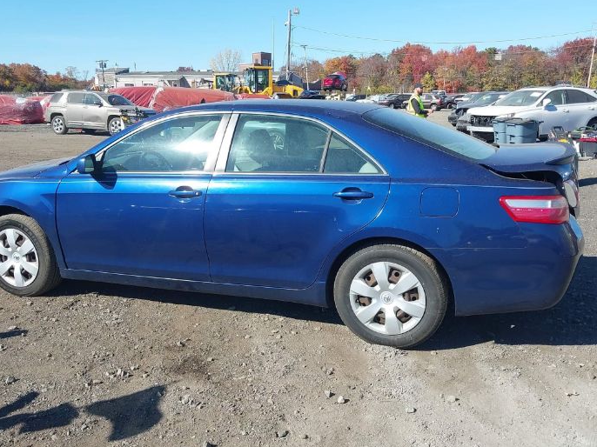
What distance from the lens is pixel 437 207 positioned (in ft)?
12.3

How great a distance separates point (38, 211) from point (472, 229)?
3.30 m

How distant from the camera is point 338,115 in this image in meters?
4.16

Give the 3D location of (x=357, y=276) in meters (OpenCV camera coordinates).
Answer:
(0.39, 0.35, 3.93)

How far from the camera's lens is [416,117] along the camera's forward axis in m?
4.75

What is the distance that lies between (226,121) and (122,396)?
2.06 metres

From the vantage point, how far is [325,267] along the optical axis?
4.00 metres

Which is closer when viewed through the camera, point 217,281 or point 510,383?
point 510,383

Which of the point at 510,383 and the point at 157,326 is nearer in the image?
the point at 510,383

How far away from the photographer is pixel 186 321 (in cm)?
447

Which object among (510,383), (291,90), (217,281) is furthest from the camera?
(291,90)

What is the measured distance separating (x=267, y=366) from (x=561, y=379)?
1796 mm

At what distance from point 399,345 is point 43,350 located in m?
2.40

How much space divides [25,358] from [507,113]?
1529 centimetres

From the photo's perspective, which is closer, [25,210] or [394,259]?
[394,259]

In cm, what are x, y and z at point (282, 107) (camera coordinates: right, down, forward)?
(-12, -85, 430)

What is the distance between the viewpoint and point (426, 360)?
387 centimetres

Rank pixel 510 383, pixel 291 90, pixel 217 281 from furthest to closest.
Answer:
pixel 291 90
pixel 217 281
pixel 510 383

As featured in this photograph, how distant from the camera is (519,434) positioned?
3094mm

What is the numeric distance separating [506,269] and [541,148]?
4.32 ft

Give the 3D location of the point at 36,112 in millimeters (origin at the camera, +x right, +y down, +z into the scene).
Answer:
(-13463, -5713, 29908)

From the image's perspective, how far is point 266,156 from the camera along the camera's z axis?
13.8 feet

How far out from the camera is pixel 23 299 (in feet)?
15.9
